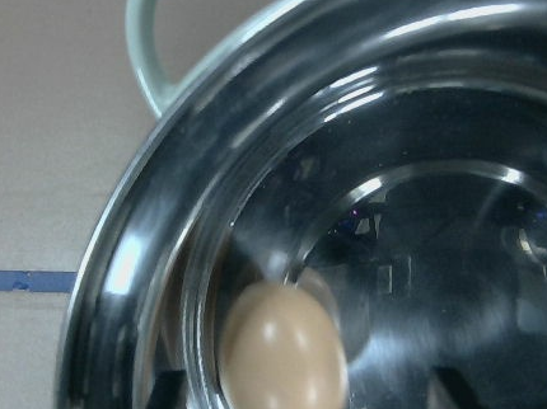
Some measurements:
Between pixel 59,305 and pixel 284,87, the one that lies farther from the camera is pixel 59,305.
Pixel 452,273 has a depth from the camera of 24 centimetres.
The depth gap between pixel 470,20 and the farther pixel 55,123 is 12 centimetres.
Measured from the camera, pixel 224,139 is 15 centimetres away.
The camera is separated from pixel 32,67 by 27 centimetres.
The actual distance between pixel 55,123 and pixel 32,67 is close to 3 centimetres.
